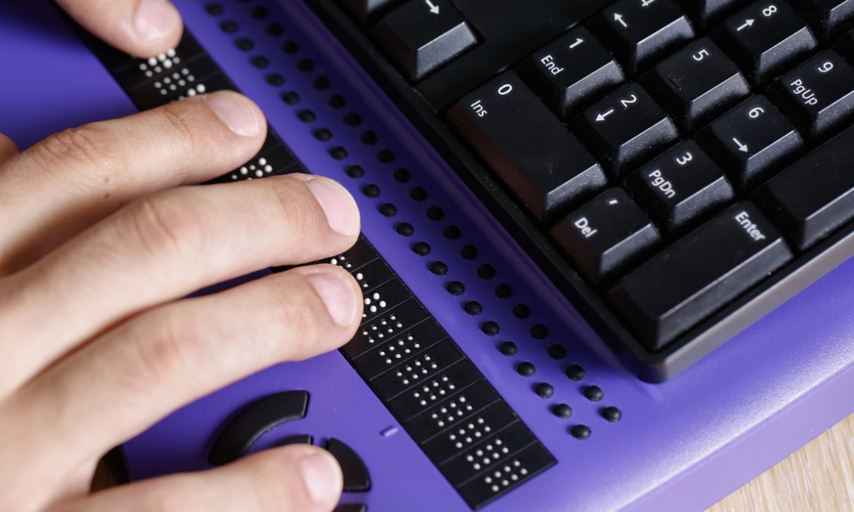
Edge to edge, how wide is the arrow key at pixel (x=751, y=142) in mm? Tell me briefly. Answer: I'd put it at 19 mm.
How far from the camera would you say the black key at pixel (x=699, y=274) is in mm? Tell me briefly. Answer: Depth: 275 mm.
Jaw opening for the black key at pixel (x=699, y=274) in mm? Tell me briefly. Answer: 15 mm wide.
